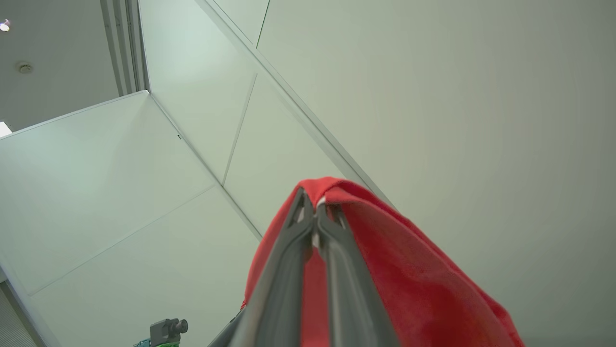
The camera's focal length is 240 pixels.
The distance from the camera to pixel 500,91 is 35.1 cm.
From the look of it, pixel 556,46 is 29.0 cm from the camera.
For pixel 492,241 versus pixel 507,84, closer to the camera is pixel 507,84.
Of pixel 461,216 and pixel 460,54, the one with the larger depth is pixel 461,216.
Pixel 473,77 has a depth from the camera of 36.6 cm.
A string stretched from pixel 500,91 to pixel 492,241 would measure 29.7 cm.
The actual distance between pixel 556,46 and pixel 507,84 is close to 6.7 cm.
